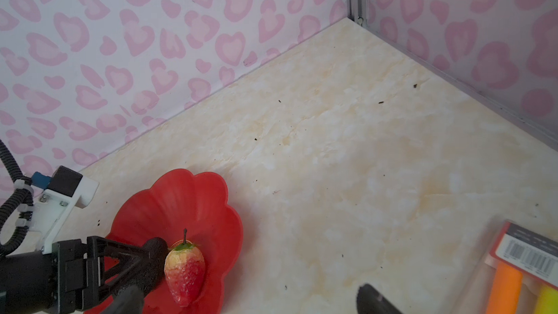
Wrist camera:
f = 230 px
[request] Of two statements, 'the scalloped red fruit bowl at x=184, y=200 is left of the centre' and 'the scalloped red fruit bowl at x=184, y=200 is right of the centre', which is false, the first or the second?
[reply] The second
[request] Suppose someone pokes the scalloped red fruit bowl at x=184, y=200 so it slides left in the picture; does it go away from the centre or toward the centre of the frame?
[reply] Away from the centre
